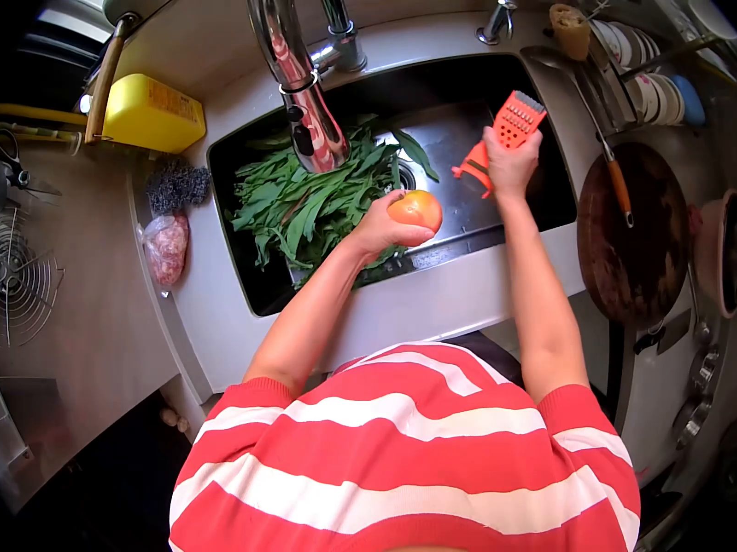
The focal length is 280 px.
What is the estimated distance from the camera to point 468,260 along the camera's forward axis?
1.390 ft

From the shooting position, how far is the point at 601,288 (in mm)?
363

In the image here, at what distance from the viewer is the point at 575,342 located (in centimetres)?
26.4

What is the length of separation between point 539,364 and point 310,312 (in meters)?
0.28

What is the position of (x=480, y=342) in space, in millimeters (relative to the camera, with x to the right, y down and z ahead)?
(182, 108, 428)

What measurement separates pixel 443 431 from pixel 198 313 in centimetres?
48.7

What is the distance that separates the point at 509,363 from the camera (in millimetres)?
403

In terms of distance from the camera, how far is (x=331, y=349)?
0.46 m

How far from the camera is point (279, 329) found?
0.34m

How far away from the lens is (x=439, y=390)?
0.26 metres

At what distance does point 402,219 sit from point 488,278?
178mm

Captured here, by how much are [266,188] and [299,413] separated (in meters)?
0.45

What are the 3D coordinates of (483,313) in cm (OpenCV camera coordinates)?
(18.7, 6.0, 43.3)

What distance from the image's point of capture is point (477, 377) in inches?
12.01

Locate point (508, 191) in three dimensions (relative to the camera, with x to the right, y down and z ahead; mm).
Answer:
(179, -111, 322)

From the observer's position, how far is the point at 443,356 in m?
0.32
